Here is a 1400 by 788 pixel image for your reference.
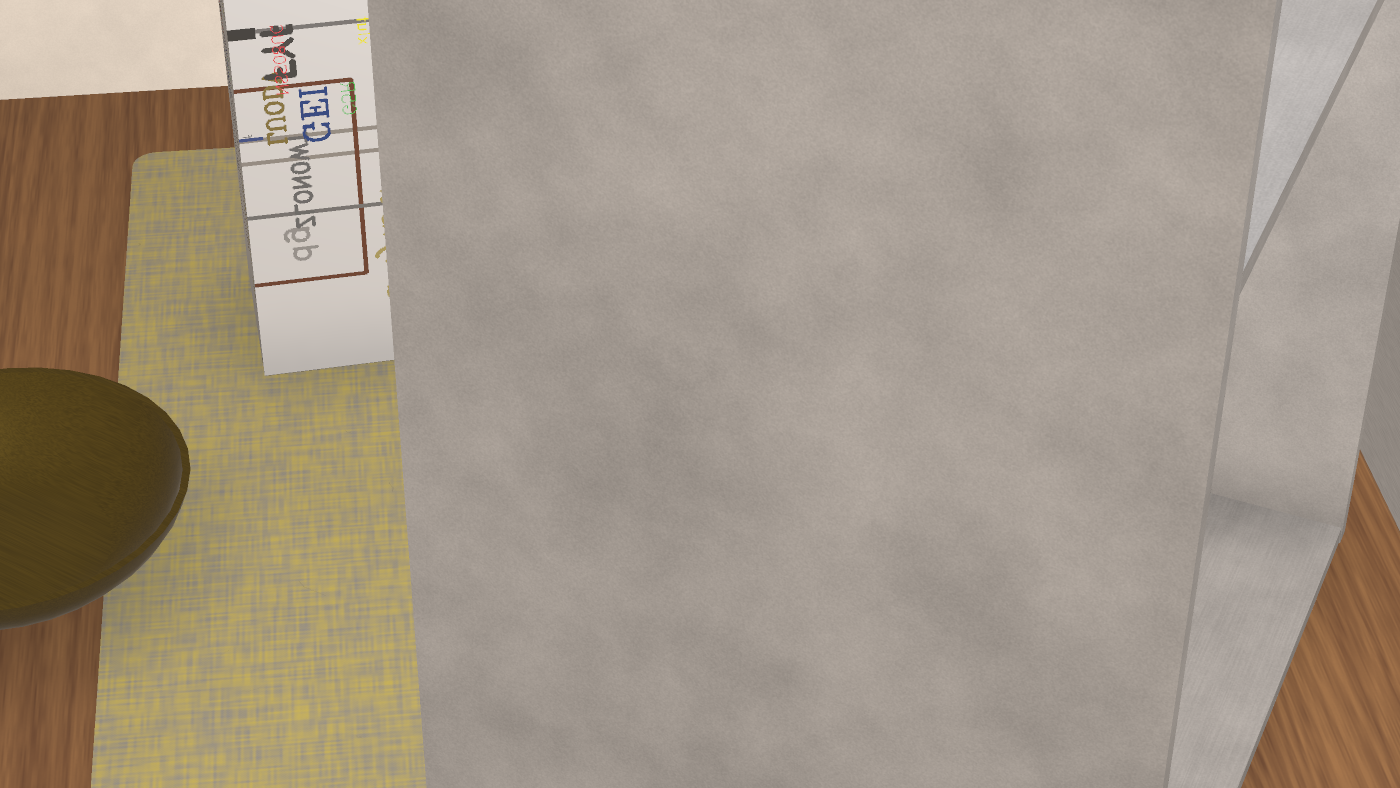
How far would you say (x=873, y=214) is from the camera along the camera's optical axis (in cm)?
74.5

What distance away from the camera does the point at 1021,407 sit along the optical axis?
2.497ft

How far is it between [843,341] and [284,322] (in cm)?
45.6

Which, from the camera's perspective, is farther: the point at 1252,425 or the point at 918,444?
the point at 1252,425

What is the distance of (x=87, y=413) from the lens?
113.7 cm

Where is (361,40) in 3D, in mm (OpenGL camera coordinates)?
(-129, 135, -1108)

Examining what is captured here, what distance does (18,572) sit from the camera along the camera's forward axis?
3.581ft

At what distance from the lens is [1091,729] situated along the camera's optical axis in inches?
32.17

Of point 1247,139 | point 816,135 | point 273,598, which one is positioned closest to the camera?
point 1247,139

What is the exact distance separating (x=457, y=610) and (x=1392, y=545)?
0.406 meters

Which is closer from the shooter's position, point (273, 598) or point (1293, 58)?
point (1293, 58)

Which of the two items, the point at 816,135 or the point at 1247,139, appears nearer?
the point at 1247,139

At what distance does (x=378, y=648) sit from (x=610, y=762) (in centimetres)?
18.2

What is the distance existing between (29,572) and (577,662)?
29.6cm

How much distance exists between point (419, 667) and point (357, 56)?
29.2 cm

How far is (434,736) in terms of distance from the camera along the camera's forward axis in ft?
3.074

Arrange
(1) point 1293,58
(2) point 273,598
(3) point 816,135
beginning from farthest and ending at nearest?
(2) point 273,598, (1) point 1293,58, (3) point 816,135

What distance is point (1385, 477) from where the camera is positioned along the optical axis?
2129mm

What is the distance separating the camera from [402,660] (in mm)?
1060

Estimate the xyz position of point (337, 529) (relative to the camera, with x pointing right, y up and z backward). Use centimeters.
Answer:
(-14.0, -5.2, -111.8)

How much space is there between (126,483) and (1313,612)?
455 mm

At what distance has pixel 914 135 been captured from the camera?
2.380ft

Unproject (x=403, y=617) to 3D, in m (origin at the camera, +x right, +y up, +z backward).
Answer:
(-0.110, -0.083, -1.079)
